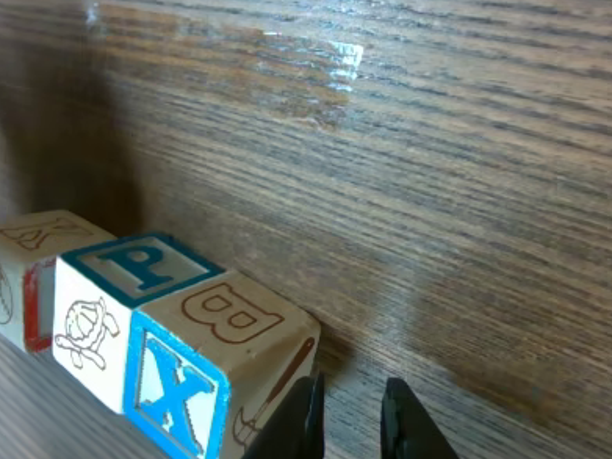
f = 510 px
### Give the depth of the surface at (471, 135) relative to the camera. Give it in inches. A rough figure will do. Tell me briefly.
Seen from the camera, the surface at (471, 135) lies at a depth of 3 inches.

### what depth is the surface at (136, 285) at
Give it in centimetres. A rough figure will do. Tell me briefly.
The camera sees the surface at (136, 285) at a depth of 12 centimetres.

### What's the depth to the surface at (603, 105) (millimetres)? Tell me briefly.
Looking through the camera, the surface at (603, 105) is about 75 millimetres away.

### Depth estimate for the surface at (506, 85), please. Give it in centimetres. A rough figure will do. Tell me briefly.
The camera is separated from the surface at (506, 85) by 8 centimetres.

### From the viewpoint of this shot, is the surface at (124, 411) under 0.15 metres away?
Yep

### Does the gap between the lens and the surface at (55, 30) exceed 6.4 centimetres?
Yep

